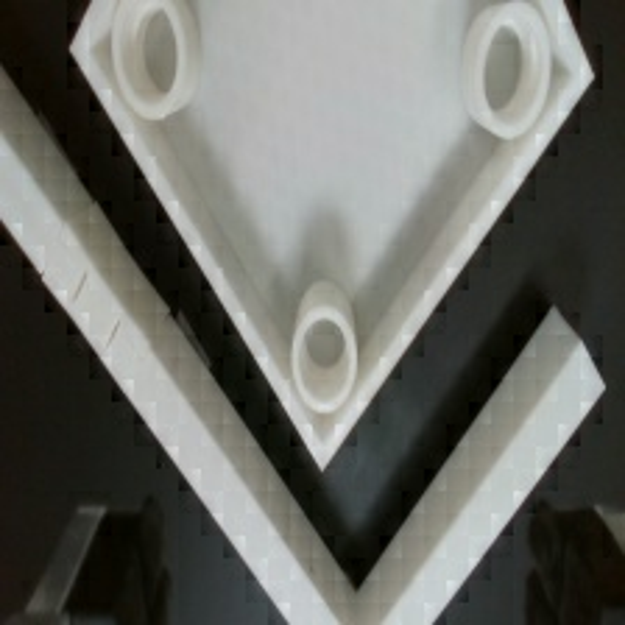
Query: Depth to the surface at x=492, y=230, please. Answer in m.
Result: 0.23 metres
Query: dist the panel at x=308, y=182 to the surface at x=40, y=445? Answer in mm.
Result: 181 millimetres
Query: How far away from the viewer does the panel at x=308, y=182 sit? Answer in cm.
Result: 23 centimetres
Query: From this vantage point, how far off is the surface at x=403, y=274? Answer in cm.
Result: 24 centimetres
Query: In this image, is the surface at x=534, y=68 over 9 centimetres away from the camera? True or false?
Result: true
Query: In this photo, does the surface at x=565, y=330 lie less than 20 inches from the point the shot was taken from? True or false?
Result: true
